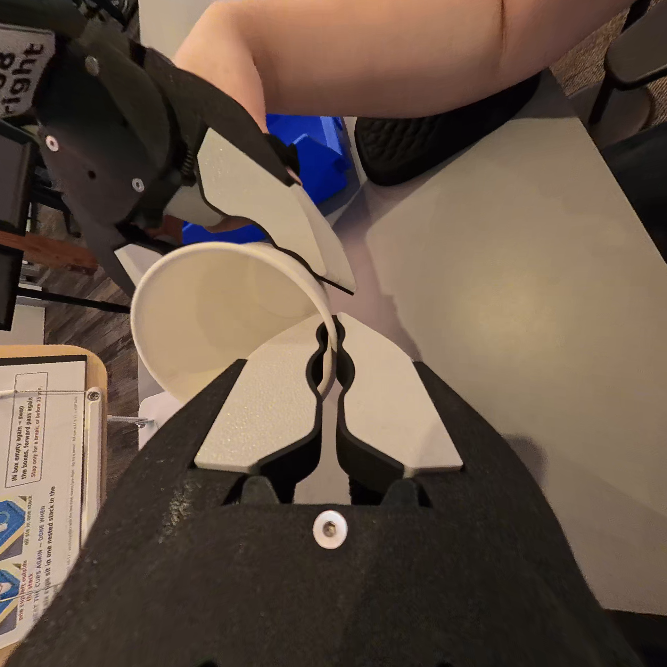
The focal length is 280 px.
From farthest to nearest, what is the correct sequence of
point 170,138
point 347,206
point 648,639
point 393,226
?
point 347,206 → point 393,226 → point 648,639 → point 170,138

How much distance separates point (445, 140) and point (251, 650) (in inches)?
14.62

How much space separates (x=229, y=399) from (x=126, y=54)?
0.14m

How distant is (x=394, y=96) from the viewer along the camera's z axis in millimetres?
230

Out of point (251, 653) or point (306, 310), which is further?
point (306, 310)

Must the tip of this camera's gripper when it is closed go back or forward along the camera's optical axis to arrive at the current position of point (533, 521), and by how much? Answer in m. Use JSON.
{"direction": "back", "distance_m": 0.089}

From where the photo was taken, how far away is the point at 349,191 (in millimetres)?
366

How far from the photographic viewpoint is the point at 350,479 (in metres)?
0.31

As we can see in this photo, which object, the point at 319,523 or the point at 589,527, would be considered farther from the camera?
the point at 589,527

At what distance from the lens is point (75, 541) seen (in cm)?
31.4

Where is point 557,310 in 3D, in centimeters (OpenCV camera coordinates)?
(19.1, -1.9, 23.9)

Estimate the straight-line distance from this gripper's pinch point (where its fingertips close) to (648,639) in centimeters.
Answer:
29.4

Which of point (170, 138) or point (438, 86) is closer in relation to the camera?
point (170, 138)

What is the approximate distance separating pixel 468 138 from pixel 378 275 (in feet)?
0.53

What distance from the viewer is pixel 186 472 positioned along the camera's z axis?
0.203 feet

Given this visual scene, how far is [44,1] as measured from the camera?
0.10 metres

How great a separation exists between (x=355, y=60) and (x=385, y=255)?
0.17m

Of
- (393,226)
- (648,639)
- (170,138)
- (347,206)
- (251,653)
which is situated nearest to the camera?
(251,653)

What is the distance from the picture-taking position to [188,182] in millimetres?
132

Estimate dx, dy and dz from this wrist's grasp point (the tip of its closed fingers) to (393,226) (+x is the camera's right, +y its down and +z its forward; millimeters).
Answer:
(71, -117, 183)

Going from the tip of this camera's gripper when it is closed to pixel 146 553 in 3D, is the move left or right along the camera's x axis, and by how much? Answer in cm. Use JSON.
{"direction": "left", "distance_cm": 3.0}

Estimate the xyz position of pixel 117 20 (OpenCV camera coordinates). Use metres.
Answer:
(-2.122, -3.079, 2.751)

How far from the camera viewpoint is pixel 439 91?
236 millimetres

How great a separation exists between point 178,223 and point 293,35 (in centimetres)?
14.3

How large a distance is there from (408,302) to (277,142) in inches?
8.28

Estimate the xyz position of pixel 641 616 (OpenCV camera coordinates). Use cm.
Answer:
(21.1, 19.4, 19.2)

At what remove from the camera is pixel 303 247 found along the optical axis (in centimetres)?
12.8
